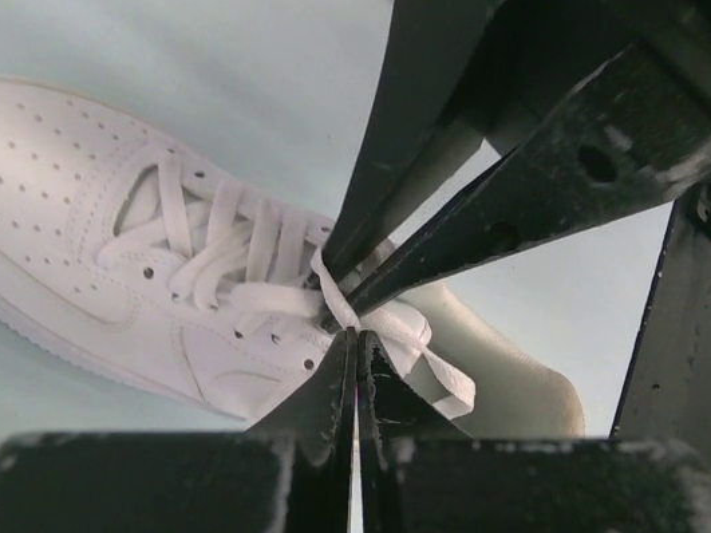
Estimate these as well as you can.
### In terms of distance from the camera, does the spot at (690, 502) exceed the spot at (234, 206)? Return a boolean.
False

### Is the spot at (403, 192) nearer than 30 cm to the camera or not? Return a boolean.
True

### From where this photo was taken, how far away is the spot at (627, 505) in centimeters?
3.1 cm

